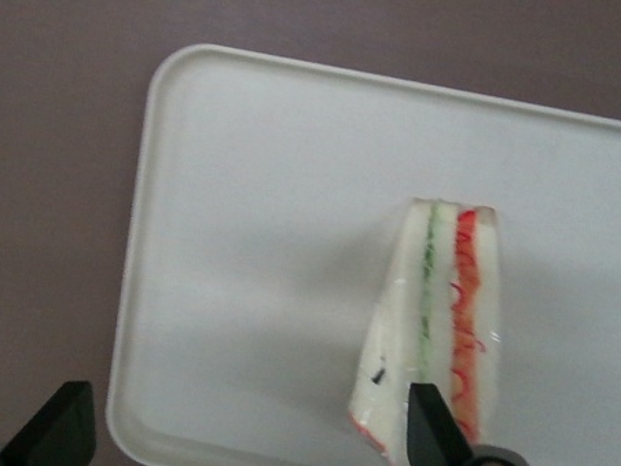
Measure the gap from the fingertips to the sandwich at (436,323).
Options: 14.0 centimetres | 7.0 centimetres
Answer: 14.0 centimetres
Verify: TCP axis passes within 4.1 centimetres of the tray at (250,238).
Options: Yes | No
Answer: Yes
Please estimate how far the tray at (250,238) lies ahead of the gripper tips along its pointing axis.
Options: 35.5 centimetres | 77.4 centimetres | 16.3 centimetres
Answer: 16.3 centimetres
